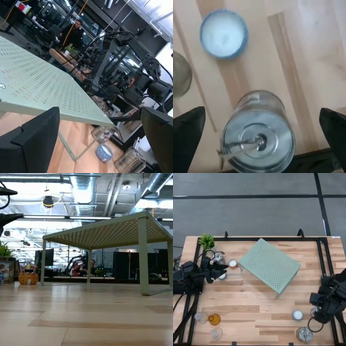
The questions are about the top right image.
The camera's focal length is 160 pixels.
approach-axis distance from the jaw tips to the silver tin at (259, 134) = 1.4 inches
